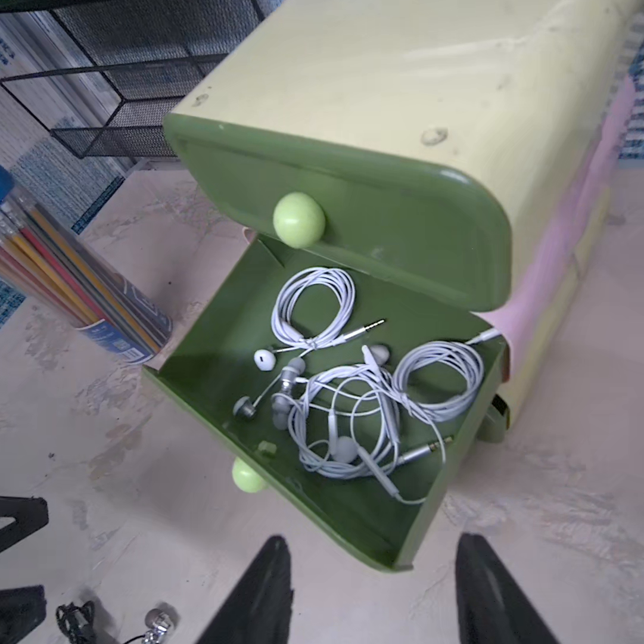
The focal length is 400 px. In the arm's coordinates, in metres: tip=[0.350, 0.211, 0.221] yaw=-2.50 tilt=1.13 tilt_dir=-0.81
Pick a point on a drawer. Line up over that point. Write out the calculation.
Drawer: at (208, 373)
Spot straight below the gripper: (457, 625)
Error right in the picture ~ -0.161 m
Error up in the picture ~ 0.142 m
Picture right, in the arm's axes = (cos(yaw), sin(yaw)) = (cos(-2.50), sin(-2.50)) = (-0.801, -0.598)
Picture up, in the arm's axes = (-sin(yaw), cos(yaw)) = (0.598, -0.801)
Move = error right * picture right + error up * picture up = -0.161 * (-0.801, -0.598) + 0.142 * (0.598, -0.801) = (0.214, -0.017) m
New position = tip + move = (0.350, 0.211) + (0.214, -0.017) = (0.564, 0.194) m
Distance to move = sqrt(0.214**2 + (-0.017)**2) = 0.215 m
Lined up before moving (within 0.02 m)? 0.215 >= 0.02, so no
